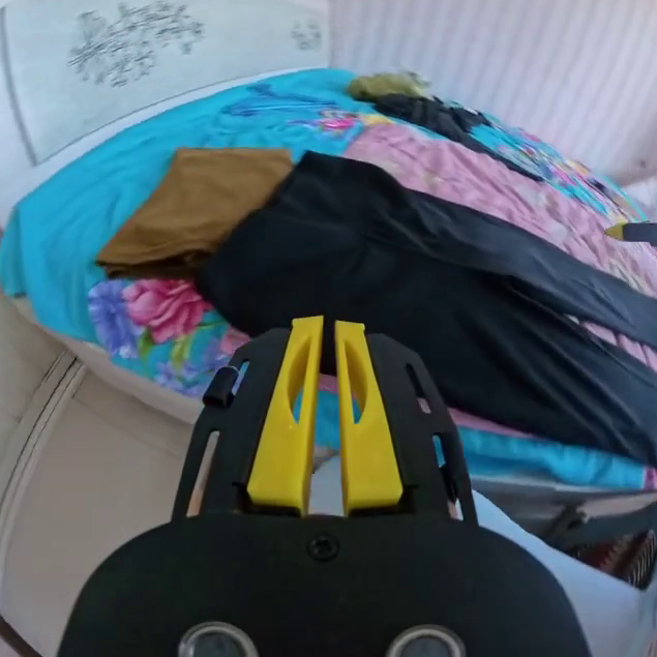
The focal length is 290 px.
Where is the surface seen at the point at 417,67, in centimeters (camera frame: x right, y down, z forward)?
(61.3, -180.5, 145.9)

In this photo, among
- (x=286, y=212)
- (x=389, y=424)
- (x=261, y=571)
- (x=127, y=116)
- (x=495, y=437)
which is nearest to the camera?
(x=261, y=571)

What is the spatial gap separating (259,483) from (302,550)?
0.021 metres

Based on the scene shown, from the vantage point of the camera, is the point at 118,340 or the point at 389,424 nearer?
the point at 389,424

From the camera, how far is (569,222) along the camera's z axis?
625 mm

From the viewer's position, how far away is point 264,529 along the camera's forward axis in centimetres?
5.0

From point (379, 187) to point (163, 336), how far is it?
0.397 meters

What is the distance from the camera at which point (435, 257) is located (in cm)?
36.4

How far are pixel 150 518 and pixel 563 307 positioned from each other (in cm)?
110.1

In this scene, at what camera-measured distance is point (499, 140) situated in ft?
3.566

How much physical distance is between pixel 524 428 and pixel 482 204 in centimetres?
48.5

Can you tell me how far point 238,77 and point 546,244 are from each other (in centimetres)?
119.5

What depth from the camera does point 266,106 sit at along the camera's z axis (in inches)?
31.70

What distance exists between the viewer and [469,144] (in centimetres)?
86.6

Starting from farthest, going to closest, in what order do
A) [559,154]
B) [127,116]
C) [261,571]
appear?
[559,154], [127,116], [261,571]

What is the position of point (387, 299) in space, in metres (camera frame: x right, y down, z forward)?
(0.066, -0.032, 0.321)

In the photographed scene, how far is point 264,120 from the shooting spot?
70.3cm

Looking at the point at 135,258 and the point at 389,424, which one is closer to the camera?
the point at 389,424

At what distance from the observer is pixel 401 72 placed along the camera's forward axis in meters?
1.129

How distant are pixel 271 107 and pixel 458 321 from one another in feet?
3.164

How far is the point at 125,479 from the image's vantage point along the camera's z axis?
701 mm

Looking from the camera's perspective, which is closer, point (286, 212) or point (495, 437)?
point (495, 437)

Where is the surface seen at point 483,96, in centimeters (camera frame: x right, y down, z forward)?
(109.2, -162.3, 146.3)
